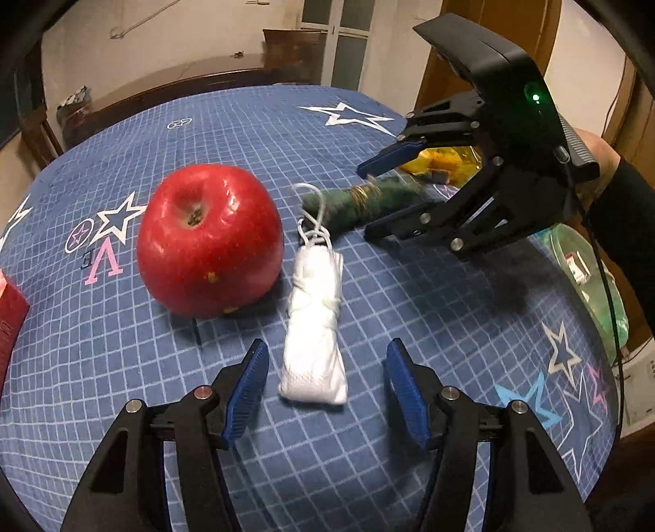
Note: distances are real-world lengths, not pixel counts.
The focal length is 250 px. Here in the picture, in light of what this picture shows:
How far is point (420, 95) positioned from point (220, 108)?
179.1 cm

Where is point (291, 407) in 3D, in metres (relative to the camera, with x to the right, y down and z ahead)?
(-0.017, 0.061, 0.107)

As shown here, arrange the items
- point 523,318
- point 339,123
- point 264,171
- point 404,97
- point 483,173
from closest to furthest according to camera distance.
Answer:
point 483,173 → point 523,318 → point 264,171 → point 339,123 → point 404,97

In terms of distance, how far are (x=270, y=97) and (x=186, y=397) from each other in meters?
0.473

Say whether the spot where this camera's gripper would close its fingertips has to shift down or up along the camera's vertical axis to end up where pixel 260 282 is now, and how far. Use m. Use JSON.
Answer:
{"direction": "up", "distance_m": 0.033}

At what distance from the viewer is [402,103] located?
1.631 meters

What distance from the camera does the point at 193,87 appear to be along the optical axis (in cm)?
56.4

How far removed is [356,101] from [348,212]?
1.252 ft

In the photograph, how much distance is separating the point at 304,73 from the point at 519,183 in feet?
6.628

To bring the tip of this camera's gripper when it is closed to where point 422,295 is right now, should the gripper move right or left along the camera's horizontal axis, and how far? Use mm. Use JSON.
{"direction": "right", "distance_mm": 61}

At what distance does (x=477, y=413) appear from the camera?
0.061 meters

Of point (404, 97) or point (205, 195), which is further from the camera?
point (404, 97)

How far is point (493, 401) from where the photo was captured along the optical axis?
11.5 cm

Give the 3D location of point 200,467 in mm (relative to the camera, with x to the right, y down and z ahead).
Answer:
(-32, 48, 45)

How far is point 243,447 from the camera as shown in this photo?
9.2 centimetres

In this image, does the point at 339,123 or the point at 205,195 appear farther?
the point at 339,123

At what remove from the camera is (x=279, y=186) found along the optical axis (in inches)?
8.01

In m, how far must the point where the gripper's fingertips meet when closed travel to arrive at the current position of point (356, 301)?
0.031

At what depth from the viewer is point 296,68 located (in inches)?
31.89

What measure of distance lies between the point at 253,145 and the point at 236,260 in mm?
210

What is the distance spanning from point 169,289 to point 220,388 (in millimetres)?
50

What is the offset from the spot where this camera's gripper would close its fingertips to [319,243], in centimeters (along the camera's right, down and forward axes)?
(-0.4, -5.6, 2.3)

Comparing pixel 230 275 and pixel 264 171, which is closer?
pixel 230 275

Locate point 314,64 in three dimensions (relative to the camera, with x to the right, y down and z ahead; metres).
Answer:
(-0.111, -1.780, 1.527)

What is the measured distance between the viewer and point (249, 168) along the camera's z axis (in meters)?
0.217

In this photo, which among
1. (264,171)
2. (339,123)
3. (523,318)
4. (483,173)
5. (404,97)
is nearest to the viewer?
(483,173)

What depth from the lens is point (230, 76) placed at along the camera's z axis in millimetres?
589
